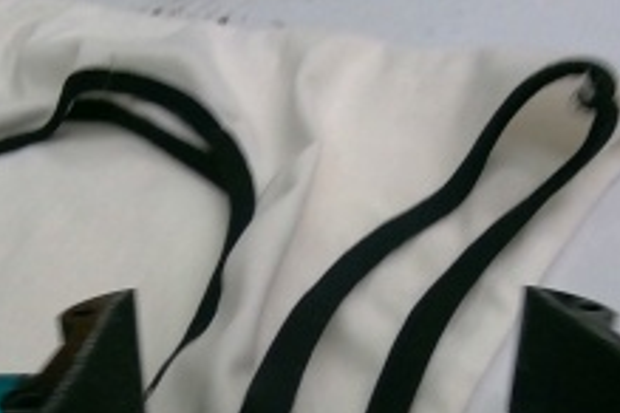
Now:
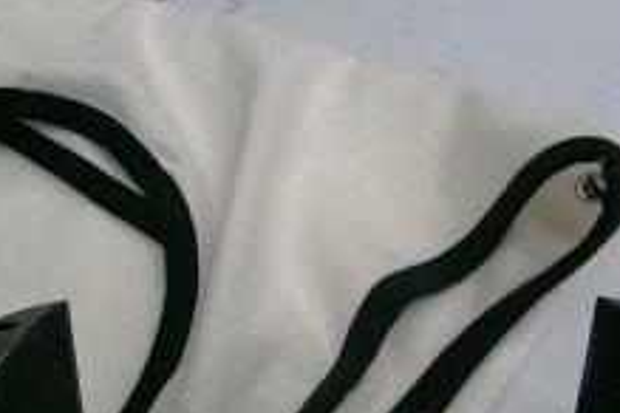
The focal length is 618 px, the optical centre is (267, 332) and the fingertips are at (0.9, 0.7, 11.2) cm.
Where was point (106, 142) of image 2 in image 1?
[176, 107]
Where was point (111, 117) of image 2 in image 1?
[181, 91]
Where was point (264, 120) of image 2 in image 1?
[307, 93]
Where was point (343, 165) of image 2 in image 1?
[375, 124]
